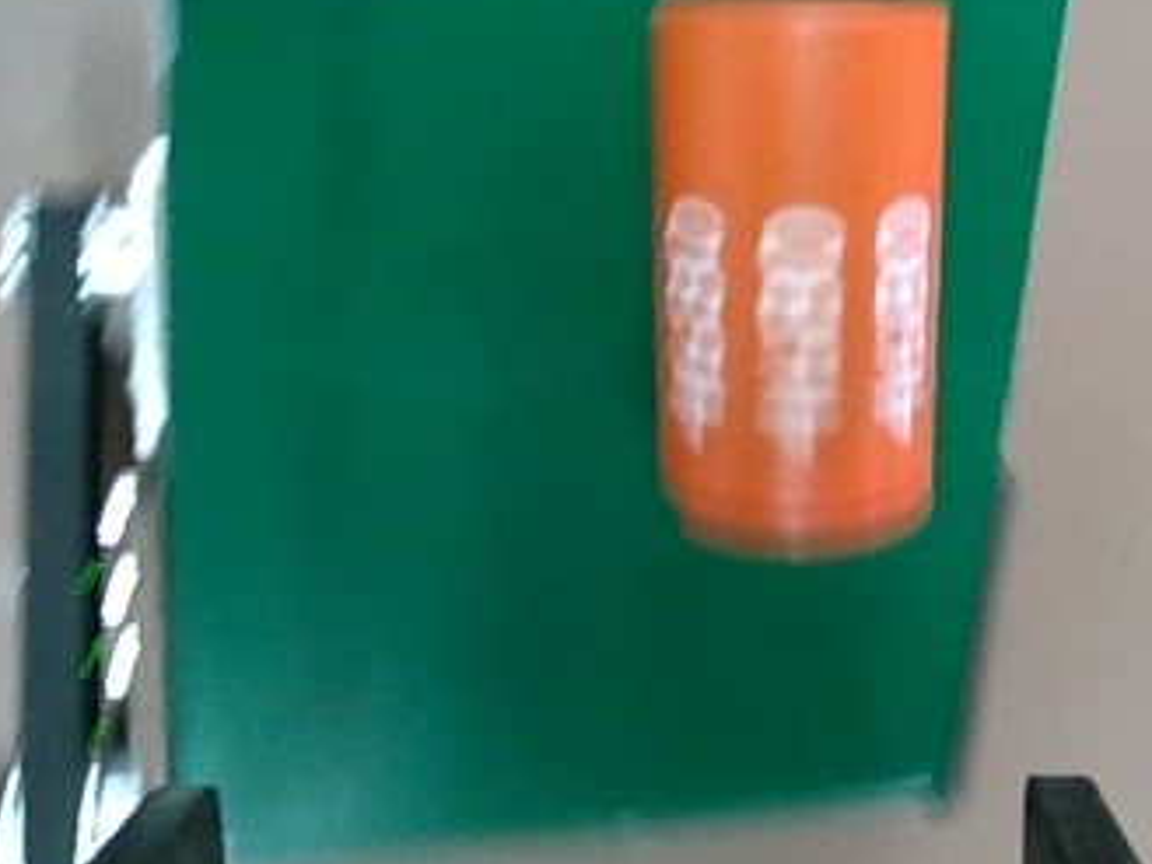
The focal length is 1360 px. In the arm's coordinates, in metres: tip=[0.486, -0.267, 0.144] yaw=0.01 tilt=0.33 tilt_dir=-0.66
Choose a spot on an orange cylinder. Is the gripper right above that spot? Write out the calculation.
Orange cylinder: at (796, 96)
Spot straight below the gripper: (539, 529)
Error right in the image: about 0.036 m
Error up in the image: about 0.079 m
Image right, in the arm's axes = (cos(yaw), sin(yaw)) = (cos(0.01), sin(0.01)) = (1.000, 0.010)
Image up, in the arm's axes = (-sin(yaw), cos(yaw)) = (-0.010, 1.000)
Move = error right * image right + error up * image up = 0.036 * (1.000, 0.010) + 0.079 * (-0.010, 1.000) = (0.035, 0.079) m
Goal = tip + move = (0.486, -0.267) + (0.035, 0.079) = (0.521, -0.188) m
Distance to move = sqrt(0.035^2 + 0.079^2) = 0.086 m
Lined up (within 0.02 m)? 0.086 >= 0.02, so no
